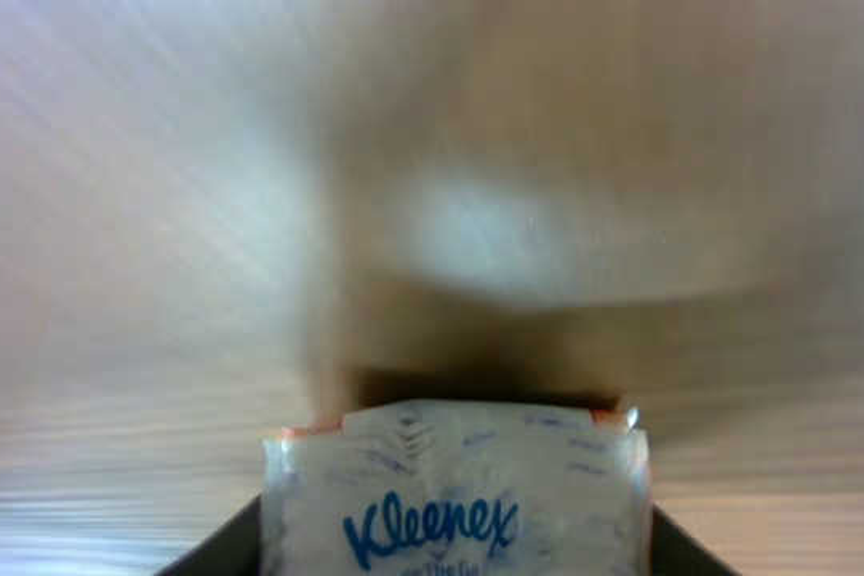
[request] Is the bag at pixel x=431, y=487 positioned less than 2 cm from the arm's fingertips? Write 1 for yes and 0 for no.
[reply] 0
